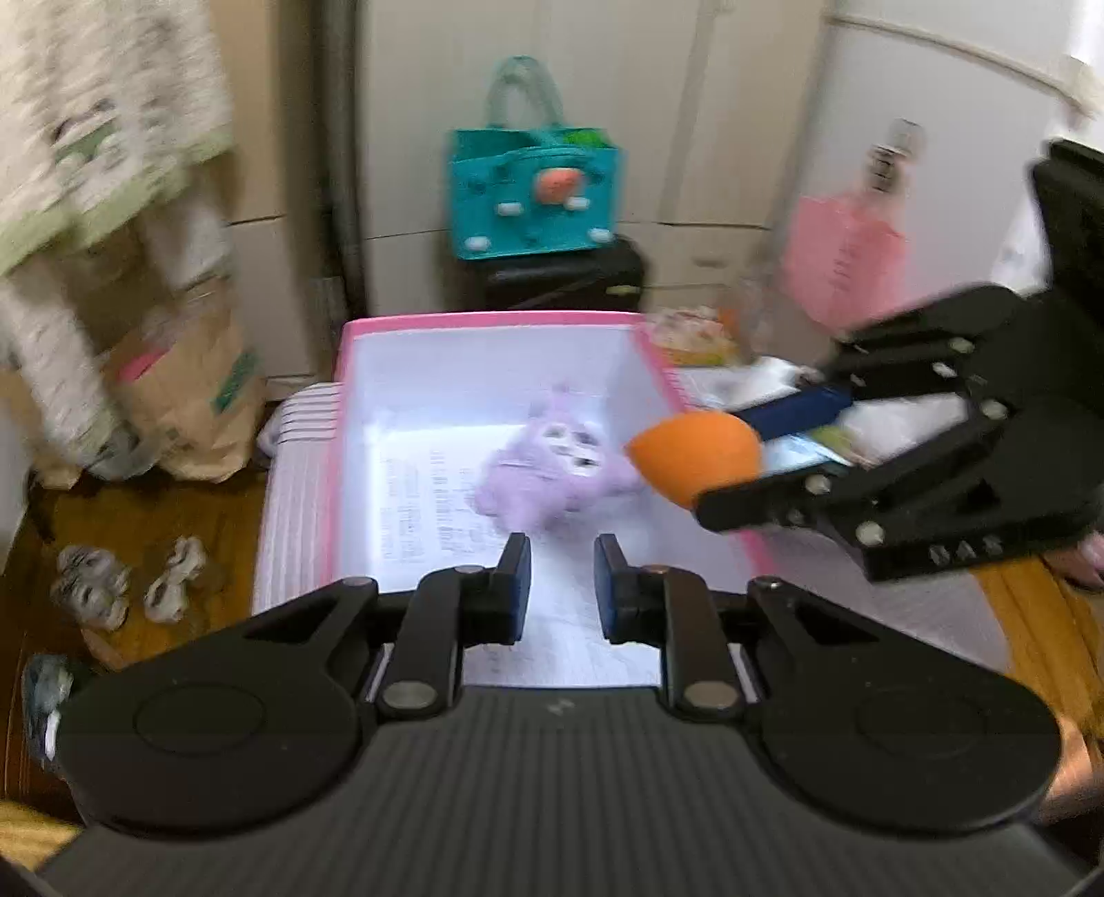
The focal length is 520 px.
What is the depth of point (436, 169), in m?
0.898
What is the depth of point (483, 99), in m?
0.824
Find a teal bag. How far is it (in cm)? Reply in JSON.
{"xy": [530, 191], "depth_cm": 80.6}
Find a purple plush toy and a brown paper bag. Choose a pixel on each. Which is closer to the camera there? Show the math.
Purple plush toy: at (557, 468), depth ≈ 35.2 cm
Brown paper bag: at (197, 400), depth ≈ 80.5 cm
Depths: 35.2 < 80.5
Answer: purple plush toy
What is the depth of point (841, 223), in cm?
94.3
